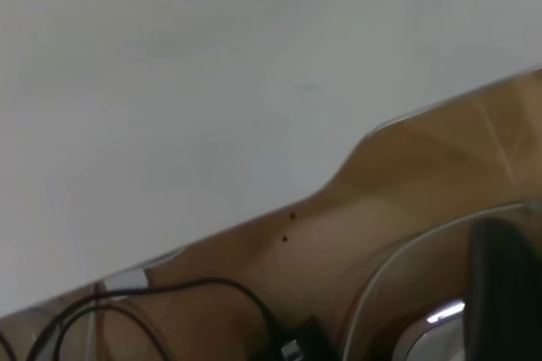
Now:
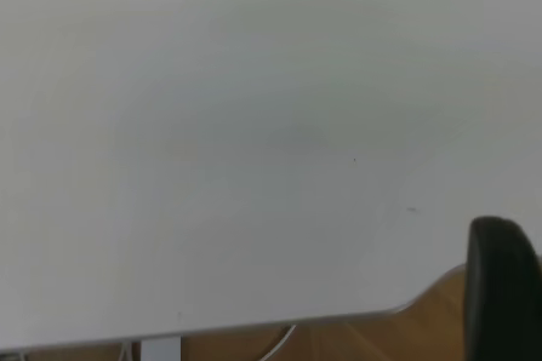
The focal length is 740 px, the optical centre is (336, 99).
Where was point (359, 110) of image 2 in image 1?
out of view
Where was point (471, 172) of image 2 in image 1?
[362, 33]
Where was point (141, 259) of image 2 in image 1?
[39, 215]
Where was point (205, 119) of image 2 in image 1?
[62, 47]
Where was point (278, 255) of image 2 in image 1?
[184, 171]
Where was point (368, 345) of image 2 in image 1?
hidden
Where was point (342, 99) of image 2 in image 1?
out of view
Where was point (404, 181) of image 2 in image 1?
[296, 60]
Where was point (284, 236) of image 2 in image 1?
[186, 151]
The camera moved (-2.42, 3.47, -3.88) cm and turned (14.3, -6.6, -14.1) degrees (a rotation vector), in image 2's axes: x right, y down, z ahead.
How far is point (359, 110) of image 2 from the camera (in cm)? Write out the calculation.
Same point in image 1: out of view, so can't triangulate
Depth ≈ 49.7 cm
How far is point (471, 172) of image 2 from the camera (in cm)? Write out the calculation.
Same point in image 1: (362, 33)
Lens distortion: small
Corrected for the turn = (362, 33) rotated by (-14.3, 6.6, 14.1) degrees = (441, 237)
Parallax in y = 237 − 172 = 65 px
Pixels from centre = 237 − 99 = 138 px
Depth = (focal length × move down − pixels from centre × move ahead) ÷ parallax = (740 × 3.47 − 138 × (-3.88)) ÷ 65 = (2567.8 − (-535.44)) ÷ 65 = 3103.24 ÷ 65 = 47.7 cm
